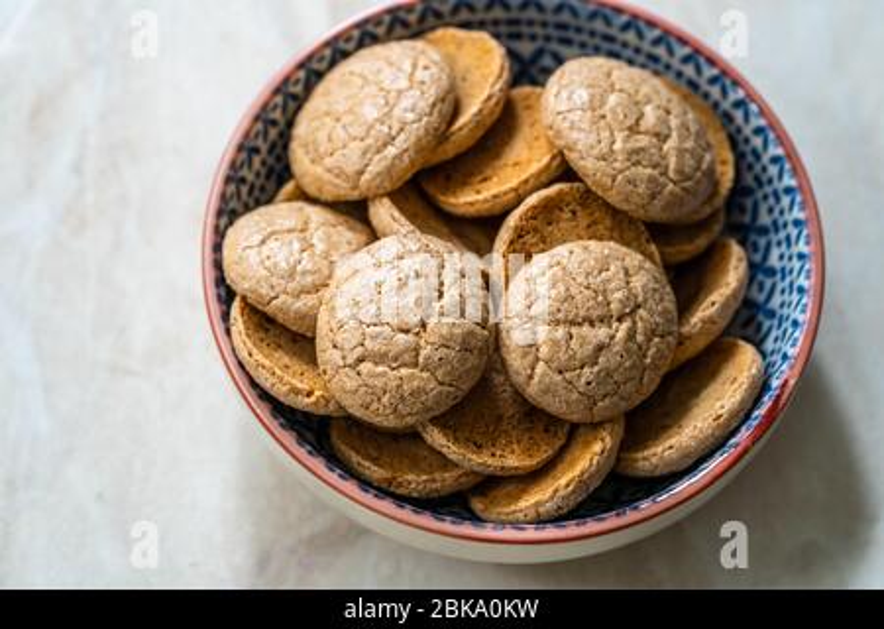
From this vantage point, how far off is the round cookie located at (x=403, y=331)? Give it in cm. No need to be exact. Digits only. 37
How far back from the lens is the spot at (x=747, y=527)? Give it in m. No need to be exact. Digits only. 0.43
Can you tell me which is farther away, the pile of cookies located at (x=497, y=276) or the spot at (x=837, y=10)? spot at (x=837, y=10)
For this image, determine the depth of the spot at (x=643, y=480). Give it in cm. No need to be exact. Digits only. 40
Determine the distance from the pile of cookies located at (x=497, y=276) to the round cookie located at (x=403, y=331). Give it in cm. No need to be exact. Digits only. 3
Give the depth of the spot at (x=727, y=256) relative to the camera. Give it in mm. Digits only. 405
